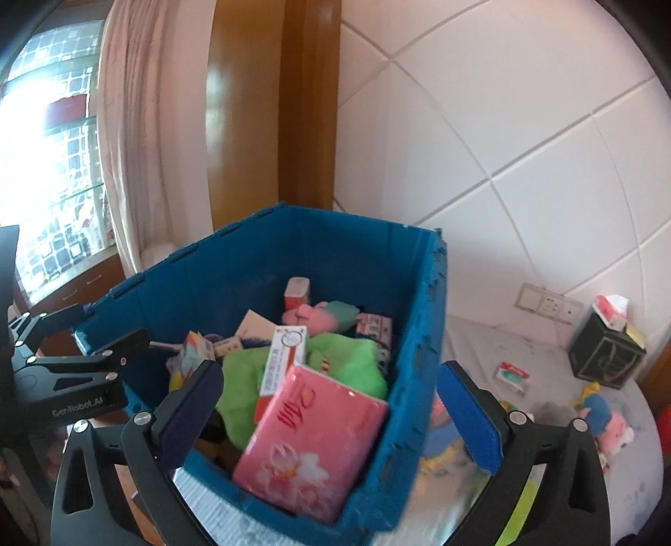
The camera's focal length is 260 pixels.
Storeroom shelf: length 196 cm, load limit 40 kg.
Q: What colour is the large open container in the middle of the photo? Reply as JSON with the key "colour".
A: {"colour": "blue"}
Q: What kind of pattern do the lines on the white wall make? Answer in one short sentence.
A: The lines cross diagonally to form large diamond shapes.
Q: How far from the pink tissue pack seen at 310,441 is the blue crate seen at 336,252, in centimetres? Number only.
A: 52.2
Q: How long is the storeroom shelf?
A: 196 cm
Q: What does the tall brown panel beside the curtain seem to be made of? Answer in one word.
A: Wood
